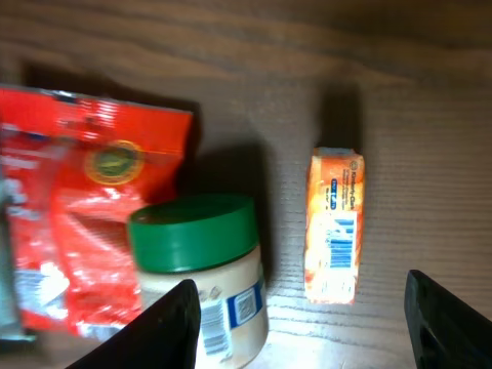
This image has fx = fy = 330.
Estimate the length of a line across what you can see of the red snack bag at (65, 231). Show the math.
Actual span ~ 14.4 cm
Edges: (50, 328), (86, 97)
Span in the image = sqrt((86 - 50)**2 + (328 - 97)**2) = 234 px
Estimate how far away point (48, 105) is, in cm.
18.5
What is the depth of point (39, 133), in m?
0.187
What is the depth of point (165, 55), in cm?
19.8
